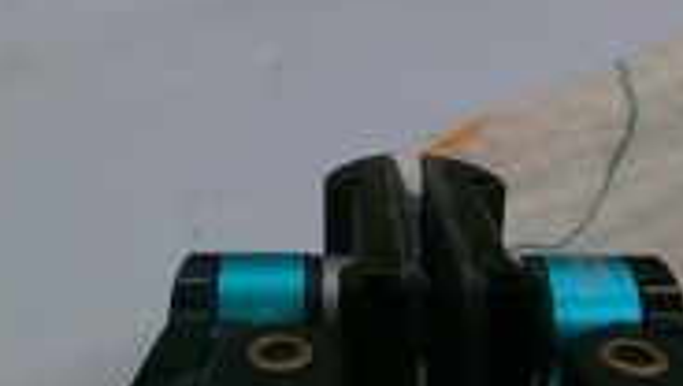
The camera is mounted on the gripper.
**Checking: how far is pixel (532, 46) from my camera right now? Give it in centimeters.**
approximately 24.5 cm

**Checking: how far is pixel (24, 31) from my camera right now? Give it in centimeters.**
approximately 22.4 cm

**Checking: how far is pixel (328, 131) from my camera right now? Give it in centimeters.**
approximately 21.1 cm

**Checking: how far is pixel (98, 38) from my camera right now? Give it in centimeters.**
approximately 22.5 cm

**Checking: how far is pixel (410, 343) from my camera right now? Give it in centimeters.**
approximately 8.0 cm

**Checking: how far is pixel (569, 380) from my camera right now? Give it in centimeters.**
approximately 7.2 cm

